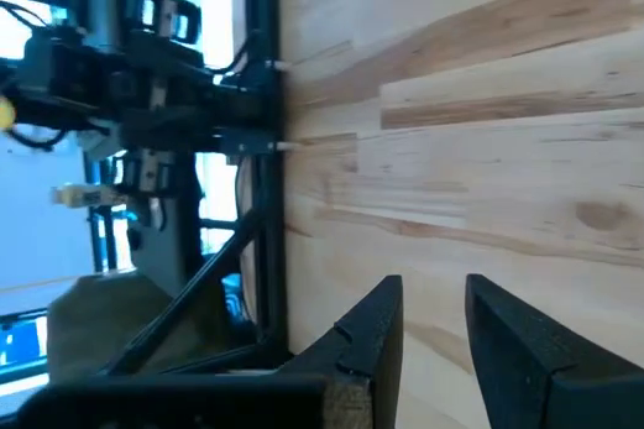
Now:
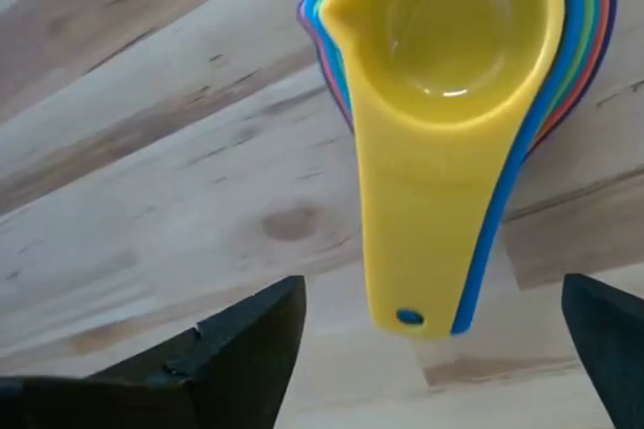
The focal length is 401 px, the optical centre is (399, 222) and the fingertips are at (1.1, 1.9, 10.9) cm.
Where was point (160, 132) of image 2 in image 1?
[538, 112]
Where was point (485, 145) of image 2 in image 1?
out of view
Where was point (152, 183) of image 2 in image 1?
[510, 144]
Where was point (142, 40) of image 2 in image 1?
[565, 45]
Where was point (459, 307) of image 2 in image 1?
out of view
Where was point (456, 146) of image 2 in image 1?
out of view
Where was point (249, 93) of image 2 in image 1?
[624, 106]
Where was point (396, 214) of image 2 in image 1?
out of view
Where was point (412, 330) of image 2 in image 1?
out of view
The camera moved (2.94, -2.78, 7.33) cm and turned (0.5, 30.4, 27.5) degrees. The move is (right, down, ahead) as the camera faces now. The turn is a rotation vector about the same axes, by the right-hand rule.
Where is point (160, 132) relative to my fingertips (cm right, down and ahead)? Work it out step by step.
In image 1: (538, 112)
Lens distortion: small
With the camera's turn undone = (538, 112) rotated by (-0.5, -30.4, -27.5) degrees = (261, 116)
Parallax in x = 261 - 160 = 101 px
Pixels from centre = 261 - 399 = -138 px
Depth = (focal length × move right - pixels from centre × move ahead) / parallax = (401 × 2.94 - (-138) × 7.33) / 101 = (1178.94 - (-1011.54)) / 101 = 2190.48 / 101 = 21.7 cm
Right of the camera ≈ -13.1 cm
Down from the camera ≈ -4.9 cm
From the fingertips = (right, down, depth) - fingertips = (-13.1, -4.9, 21.7) - (1.1, 1.9, 10.9) = (-14.2, -6.8, 10.8) cm
Between the fingers? no
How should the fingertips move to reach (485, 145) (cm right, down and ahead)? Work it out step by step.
In image 1: out of view, so can't triangulate
Depth by eye ≈ 10.4 cm
Right of the camera = (x - centre x) × depth / focal length = (485 - 399) × 10.4 / 401 = 2.2 cm
Down from the camera = (y - centre y) × depth / focal length = (145 - 222) × 10.4 / 401 = -2.0 cm
From the fingertips = (right, down, depth) - fingertips = (2.2, -2.0, 10.4) - (1.1, 1.9, 10.9) = (1.1, -3.9, -0.5) cm
Between the fingers? no
